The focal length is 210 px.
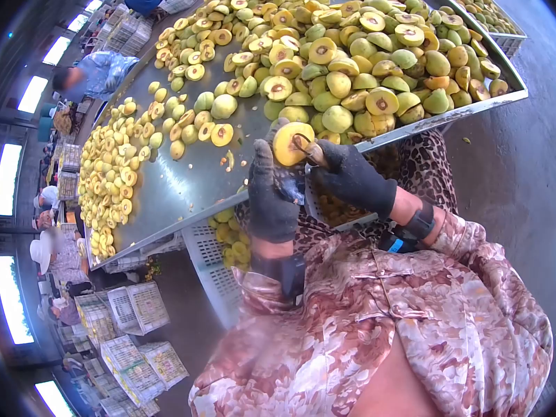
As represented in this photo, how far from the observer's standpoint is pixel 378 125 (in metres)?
0.367

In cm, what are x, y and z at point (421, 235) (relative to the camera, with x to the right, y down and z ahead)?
(19.7, 3.8, 24.6)

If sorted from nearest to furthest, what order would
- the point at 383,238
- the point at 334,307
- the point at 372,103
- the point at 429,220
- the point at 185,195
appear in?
the point at 334,307 → the point at 429,220 → the point at 383,238 → the point at 372,103 → the point at 185,195

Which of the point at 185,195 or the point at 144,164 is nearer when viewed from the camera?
the point at 185,195

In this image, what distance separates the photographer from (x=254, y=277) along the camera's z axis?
1.052 ft

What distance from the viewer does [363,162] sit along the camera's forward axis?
26.5 cm

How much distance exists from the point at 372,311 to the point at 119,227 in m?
1.065

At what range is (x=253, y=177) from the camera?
29.0cm

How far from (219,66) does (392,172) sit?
66.8 cm

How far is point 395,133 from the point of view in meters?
0.353

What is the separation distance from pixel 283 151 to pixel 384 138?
0.720 ft

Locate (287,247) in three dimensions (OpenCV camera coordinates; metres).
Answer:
(0.014, 0.060, 0.324)

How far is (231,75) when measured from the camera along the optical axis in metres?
0.561

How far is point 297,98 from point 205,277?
0.699 metres

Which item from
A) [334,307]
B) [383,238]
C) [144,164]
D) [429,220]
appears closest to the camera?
[334,307]

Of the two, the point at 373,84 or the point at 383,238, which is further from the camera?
the point at 373,84

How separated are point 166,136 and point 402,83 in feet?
2.415

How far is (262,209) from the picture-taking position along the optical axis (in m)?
0.294

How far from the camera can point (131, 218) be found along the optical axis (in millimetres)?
767

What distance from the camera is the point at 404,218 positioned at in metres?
0.249

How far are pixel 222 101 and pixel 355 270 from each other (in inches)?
20.30

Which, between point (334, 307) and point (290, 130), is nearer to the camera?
point (334, 307)

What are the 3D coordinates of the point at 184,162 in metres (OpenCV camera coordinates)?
(-0.303, -0.148, 0.634)
